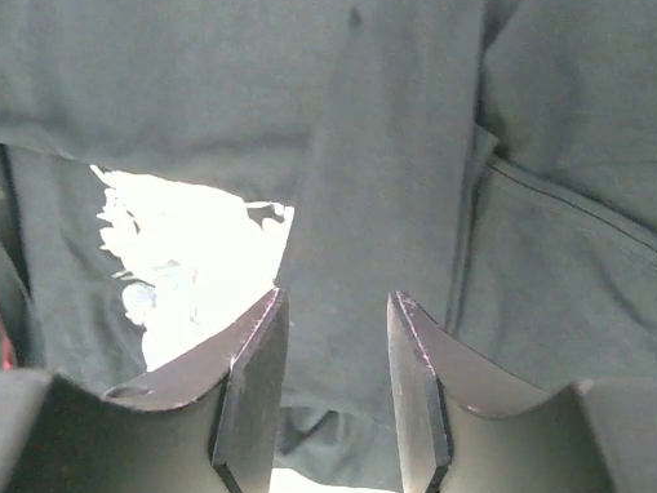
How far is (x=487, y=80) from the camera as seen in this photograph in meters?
0.21

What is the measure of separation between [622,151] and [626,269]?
4.7 centimetres

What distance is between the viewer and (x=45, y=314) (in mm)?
447

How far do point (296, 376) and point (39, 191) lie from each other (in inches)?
11.00

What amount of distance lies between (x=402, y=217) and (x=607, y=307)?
96 millimetres

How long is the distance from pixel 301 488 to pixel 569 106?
0.29 meters

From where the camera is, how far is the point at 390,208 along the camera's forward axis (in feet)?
0.79

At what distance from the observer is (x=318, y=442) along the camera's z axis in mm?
296

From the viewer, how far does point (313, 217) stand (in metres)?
0.25

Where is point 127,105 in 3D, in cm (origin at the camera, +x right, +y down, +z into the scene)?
(-12.7, -9.0, 32.1)

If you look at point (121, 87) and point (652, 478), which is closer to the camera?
point (652, 478)

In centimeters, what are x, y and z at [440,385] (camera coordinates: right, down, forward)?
(1.7, 2.1, 7.6)

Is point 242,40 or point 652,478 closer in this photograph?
point 652,478

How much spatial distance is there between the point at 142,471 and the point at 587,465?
4.2 cm

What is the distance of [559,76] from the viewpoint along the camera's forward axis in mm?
192

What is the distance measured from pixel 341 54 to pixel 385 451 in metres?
0.21

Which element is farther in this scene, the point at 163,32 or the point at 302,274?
the point at 163,32

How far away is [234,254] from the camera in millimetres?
311

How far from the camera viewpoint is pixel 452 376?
0.267 feet

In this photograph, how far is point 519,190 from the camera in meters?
0.21

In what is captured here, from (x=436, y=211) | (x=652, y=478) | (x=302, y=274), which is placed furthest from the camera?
(x=302, y=274)

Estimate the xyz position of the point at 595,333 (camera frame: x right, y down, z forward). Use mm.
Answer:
(113, 37, 210)

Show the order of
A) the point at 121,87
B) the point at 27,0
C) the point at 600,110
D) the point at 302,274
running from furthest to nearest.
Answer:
the point at 27,0
the point at 121,87
the point at 302,274
the point at 600,110
